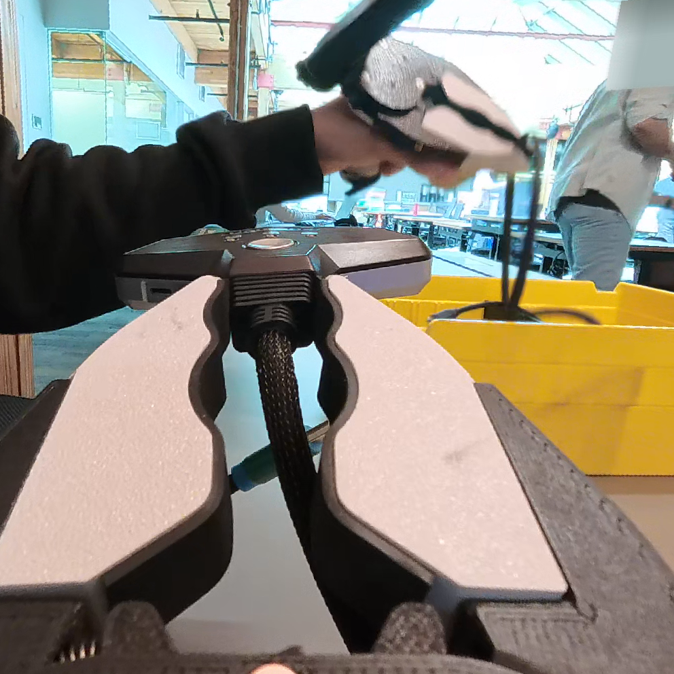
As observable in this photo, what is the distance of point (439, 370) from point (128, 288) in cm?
10.3

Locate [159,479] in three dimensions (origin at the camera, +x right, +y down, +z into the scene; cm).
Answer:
(-2.5, 2.0, 7.4)

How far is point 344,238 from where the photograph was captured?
16.2cm

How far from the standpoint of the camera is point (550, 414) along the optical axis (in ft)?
1.165

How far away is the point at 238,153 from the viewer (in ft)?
1.373

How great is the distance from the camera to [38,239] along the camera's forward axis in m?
0.392

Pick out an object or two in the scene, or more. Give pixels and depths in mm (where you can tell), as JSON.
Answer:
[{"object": "yellow bin", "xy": [623, 380], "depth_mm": 356}, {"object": "braided HDMI cable", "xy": [285, 422]}]

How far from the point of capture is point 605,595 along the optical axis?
0.223ft

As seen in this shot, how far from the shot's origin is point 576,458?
0.372m

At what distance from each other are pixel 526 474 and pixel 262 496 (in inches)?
9.78

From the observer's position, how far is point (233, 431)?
0.391 meters

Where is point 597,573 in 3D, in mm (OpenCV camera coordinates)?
(30, 28, 70)

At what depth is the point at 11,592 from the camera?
0.059m
